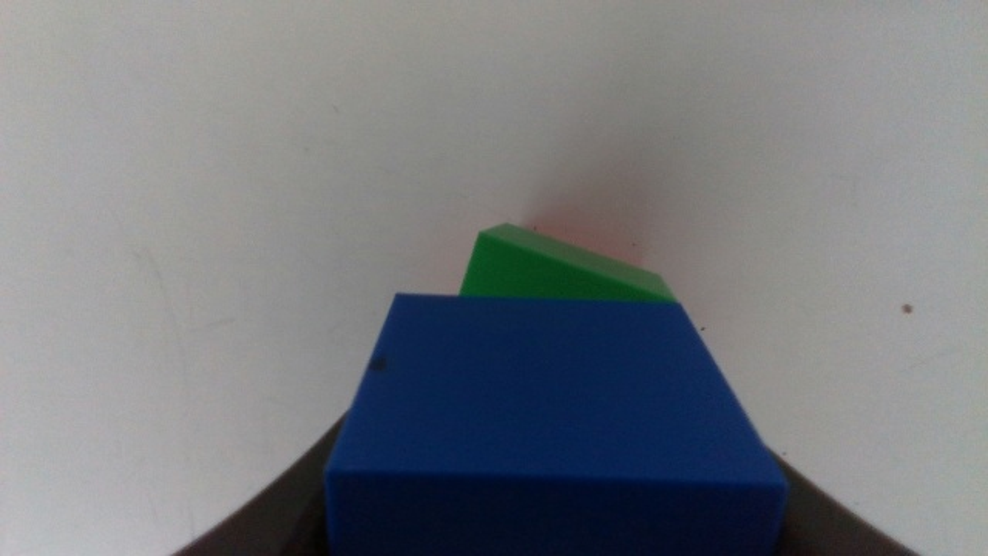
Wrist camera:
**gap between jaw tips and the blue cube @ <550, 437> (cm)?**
around 2.7cm

